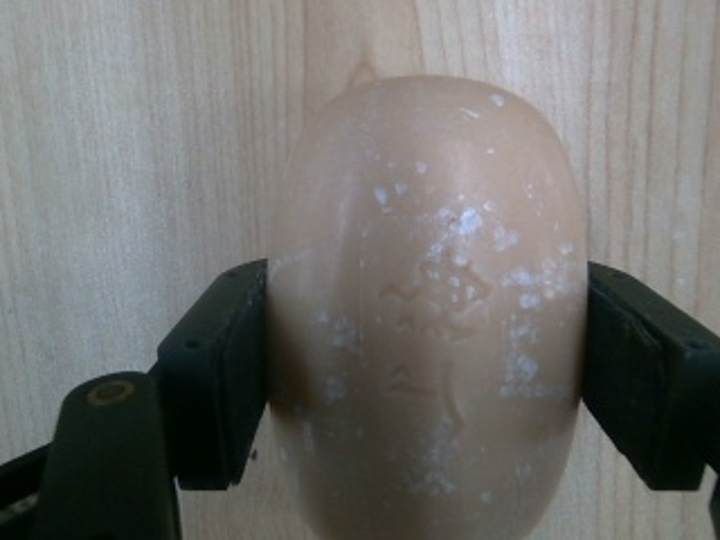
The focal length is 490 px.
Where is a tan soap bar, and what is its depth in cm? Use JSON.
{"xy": [426, 291], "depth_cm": 6.5}
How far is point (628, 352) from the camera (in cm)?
7.3
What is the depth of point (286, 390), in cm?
7.5
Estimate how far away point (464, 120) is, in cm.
7.1
